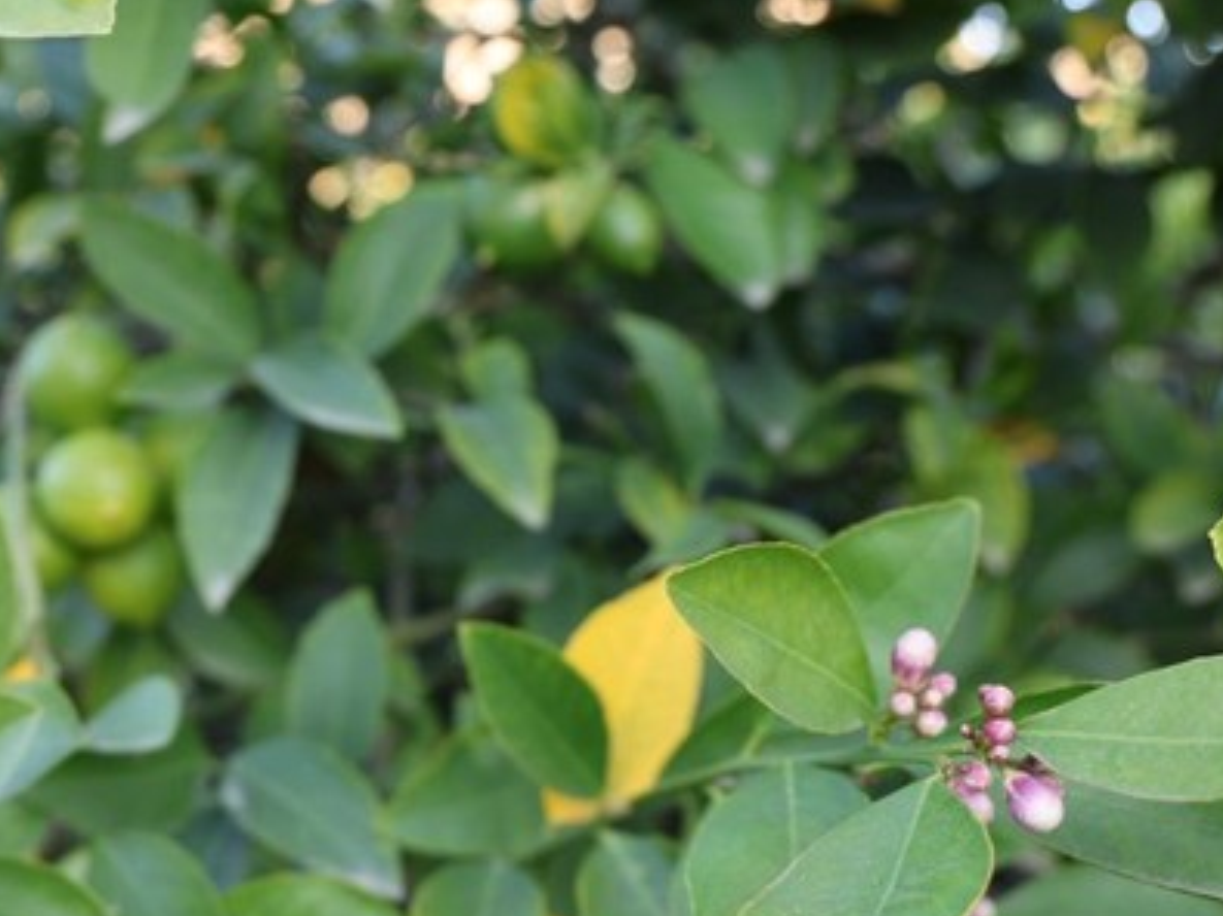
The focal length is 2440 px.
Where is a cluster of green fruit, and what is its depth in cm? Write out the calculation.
Position in the image: (97, 475)
Endpoints: (60, 317), (131, 626)
Size in the image = √((131 − 60)² + (626 − 317)²) = 317 px
Actual size ≈ 10.7 cm
Depth = focal length × actual size ÷ size in the image = 2440 × 10.7 ÷ 317 = 82.4 cm
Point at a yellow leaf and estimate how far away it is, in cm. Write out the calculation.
Position in the image: (633, 694)
Endpoints: (611, 815), (657, 577)
Size in the image = √((657 − 611)² + (815 − 577)²) = 242 px
Actual size ≈ 6.5 cm
Depth = focal length × actual size ÷ size in the image = 2440 × 6.5 ÷ 242 = 65.5 cm
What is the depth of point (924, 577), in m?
0.57
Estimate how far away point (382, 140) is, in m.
1.04
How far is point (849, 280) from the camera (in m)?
1.02
